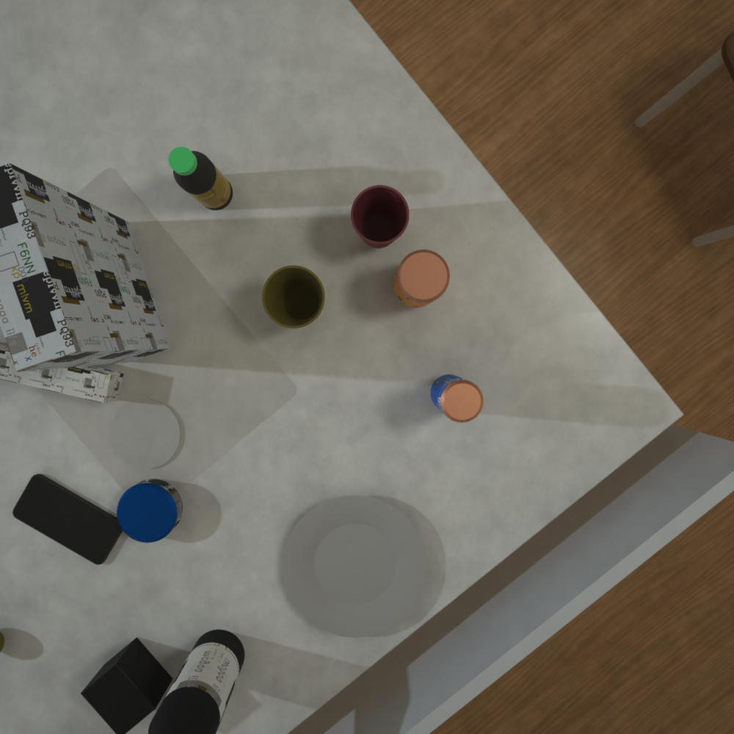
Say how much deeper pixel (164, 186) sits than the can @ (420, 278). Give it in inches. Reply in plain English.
The difference in camera distance, pixel (164, 186) minus the can @ (420, 278), is 4.6 in.
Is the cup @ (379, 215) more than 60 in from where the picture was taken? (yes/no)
no
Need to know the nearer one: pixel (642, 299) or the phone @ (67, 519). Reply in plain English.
Comparing how far pixel (642, 299) and the phone @ (67, 519) are from the camera, the nearer is the phone @ (67, 519).
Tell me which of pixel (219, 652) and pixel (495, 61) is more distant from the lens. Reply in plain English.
Seen from the camera, of pixel (219, 652) and pixel (495, 61) the further one is pixel (495, 61).
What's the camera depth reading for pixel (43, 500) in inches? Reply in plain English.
Relative to the camera, pixel (43, 500) sits at a depth of 35.0 in.
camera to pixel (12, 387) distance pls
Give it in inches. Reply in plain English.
Seen from the camera, pixel (12, 387) lies at a depth of 35.1 in.
